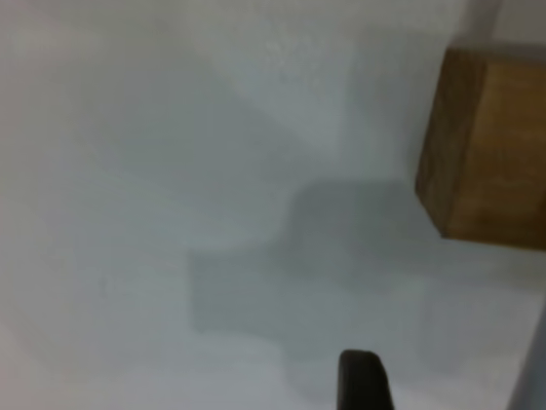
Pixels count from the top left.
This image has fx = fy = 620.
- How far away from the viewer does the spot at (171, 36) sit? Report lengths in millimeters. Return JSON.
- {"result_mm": 142}
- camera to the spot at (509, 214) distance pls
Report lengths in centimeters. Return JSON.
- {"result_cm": 11.8}
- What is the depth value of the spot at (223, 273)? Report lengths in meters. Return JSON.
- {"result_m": 0.158}
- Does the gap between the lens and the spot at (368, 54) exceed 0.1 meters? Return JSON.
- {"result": true}
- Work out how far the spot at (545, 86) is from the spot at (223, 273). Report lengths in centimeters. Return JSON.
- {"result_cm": 8.5}
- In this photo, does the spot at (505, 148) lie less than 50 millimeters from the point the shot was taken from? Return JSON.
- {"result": false}
